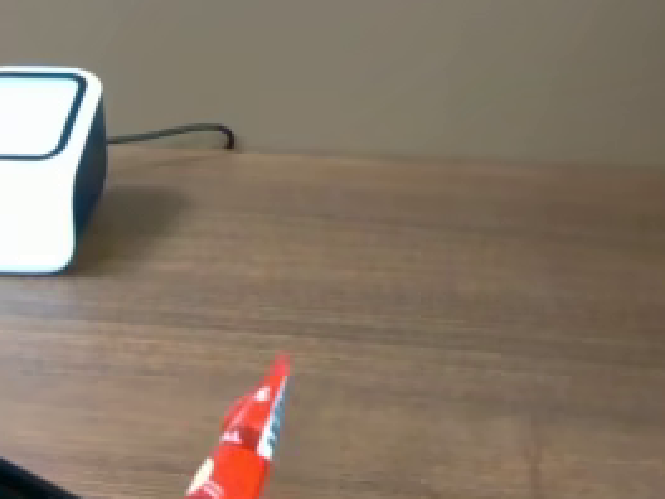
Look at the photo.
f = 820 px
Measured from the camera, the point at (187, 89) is 62.1 cm away.
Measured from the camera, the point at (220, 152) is 63.3 cm away.
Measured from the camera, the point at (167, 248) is 50.5 cm away.
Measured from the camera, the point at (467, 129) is 62.1 cm away.
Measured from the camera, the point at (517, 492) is 34.2 cm away.
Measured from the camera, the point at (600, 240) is 52.4 cm away.
